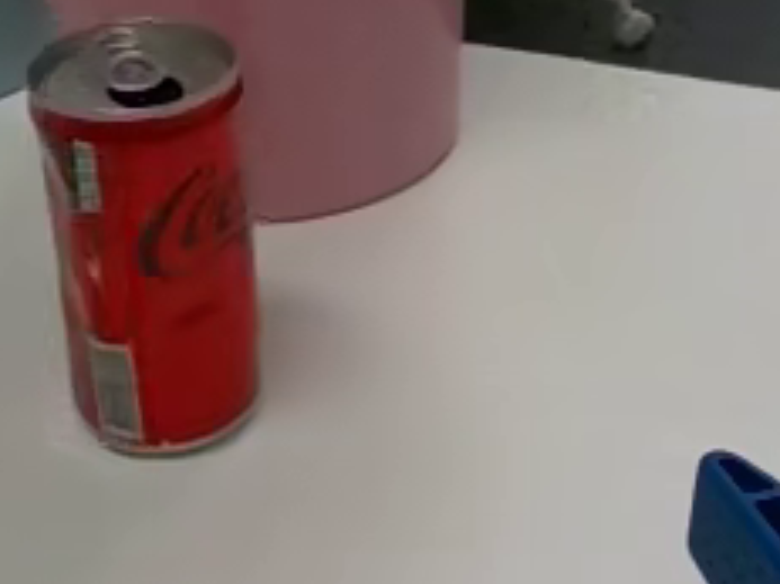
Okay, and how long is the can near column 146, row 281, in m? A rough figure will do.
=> 0.11
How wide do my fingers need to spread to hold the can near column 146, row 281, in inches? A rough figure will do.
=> 2
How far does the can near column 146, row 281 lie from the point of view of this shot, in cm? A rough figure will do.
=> 32
